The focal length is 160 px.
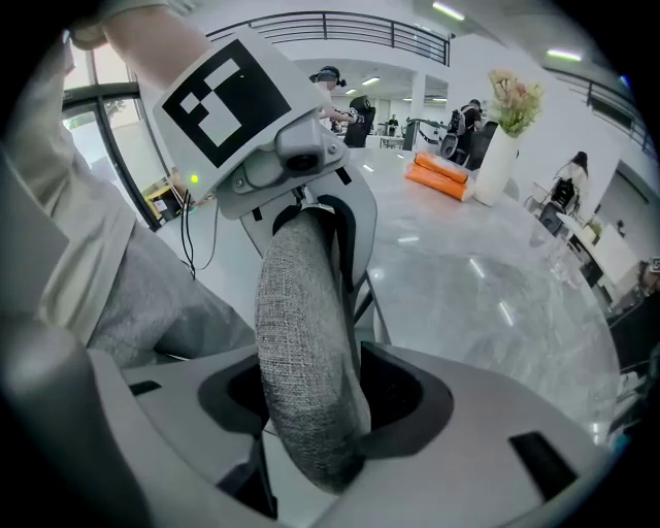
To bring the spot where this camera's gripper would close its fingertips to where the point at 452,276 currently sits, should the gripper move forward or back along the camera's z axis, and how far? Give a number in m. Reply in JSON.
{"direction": "forward", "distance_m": 0.048}

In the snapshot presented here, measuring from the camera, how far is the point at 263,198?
0.362 feet

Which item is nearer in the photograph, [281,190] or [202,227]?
[281,190]

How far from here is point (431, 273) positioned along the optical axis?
159 mm

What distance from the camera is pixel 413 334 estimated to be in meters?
0.122

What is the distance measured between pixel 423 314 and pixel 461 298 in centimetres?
5.5

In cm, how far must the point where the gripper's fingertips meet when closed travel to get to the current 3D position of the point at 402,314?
8.4

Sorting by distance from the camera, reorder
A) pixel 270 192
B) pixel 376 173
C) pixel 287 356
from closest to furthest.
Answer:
pixel 287 356 < pixel 270 192 < pixel 376 173

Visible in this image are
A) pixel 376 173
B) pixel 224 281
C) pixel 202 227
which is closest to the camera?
pixel 376 173

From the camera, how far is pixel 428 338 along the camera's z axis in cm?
11.8

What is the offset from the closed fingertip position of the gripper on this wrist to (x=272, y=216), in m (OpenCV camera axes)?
(-0.037, -0.094, 0.013)

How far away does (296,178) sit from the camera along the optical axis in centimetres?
10.6

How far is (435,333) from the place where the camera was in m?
0.120

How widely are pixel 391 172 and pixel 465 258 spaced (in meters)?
0.323

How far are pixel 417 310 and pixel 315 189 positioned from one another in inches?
5.62

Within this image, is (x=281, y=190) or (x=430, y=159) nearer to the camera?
(x=281, y=190)

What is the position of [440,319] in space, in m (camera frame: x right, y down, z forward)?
(0.111, 0.051, 0.127)

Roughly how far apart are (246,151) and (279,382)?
130 mm

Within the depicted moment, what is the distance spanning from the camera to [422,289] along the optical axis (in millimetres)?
149

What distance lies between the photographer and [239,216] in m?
0.115

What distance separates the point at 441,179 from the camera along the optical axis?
0.278 m

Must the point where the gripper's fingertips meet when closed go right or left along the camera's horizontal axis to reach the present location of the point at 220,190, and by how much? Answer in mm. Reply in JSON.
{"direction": "left", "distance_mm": 80}

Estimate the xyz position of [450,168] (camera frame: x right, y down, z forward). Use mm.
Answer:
(276, -219, 259)

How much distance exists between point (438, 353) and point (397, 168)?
491 mm

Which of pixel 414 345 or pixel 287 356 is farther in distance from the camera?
pixel 414 345

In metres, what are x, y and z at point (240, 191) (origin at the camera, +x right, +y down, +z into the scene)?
(-0.066, -0.058, 0.104)

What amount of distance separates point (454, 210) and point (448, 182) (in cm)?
8.7
